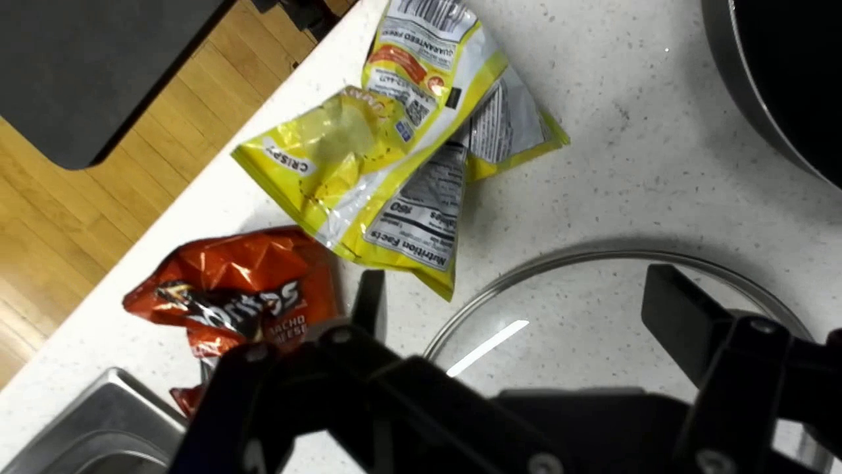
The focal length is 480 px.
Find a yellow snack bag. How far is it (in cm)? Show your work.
Pixel: (395, 158)
Edge pixels: (321, 244), (508, 65)
Apparent span = √((508 - 321)² + (244 - 65)²) = 259 px
True span ≈ 12.4 cm
Distance = focal length · true span / apparent span = 480 · 12.4 / 259 = 23.0 cm
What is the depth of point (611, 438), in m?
0.081
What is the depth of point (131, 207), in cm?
124.6
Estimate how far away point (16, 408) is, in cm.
35.3
